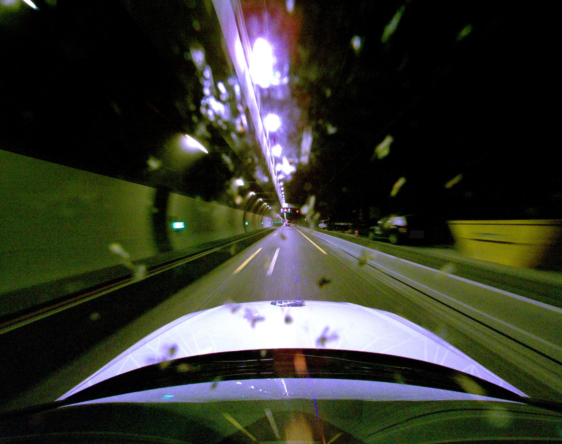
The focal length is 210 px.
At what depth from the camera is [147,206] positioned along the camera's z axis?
921cm

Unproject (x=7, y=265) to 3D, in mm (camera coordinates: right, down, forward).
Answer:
(-5988, 961, 4537)

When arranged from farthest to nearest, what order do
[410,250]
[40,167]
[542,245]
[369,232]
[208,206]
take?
1. [369,232]
2. [208,206]
3. [410,250]
4. [542,245]
5. [40,167]

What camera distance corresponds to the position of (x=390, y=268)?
581cm

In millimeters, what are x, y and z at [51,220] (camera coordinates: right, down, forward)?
(-6147, -18, 5539)

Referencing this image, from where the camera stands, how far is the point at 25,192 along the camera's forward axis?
4.95 meters

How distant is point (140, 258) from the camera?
835 centimetres

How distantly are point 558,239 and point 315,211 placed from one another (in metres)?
61.5

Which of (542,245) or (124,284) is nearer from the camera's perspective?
(124,284)

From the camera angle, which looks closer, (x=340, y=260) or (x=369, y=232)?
(x=340, y=260)

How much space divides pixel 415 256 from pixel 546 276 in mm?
3615

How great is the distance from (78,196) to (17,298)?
3108 millimetres

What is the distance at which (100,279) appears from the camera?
5509 millimetres

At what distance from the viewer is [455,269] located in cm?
640

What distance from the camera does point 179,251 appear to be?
10.5 metres

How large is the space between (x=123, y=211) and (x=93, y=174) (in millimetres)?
1774

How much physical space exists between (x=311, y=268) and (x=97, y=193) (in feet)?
24.0

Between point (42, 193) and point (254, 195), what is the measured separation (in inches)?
943

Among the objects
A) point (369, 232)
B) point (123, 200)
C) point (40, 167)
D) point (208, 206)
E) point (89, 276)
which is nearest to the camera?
point (40, 167)

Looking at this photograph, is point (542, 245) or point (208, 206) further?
point (208, 206)

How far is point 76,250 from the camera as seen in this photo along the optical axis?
6050mm

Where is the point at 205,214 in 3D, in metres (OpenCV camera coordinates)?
(-5.96, -0.43, 15.76)

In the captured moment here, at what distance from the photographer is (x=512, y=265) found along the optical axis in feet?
22.3
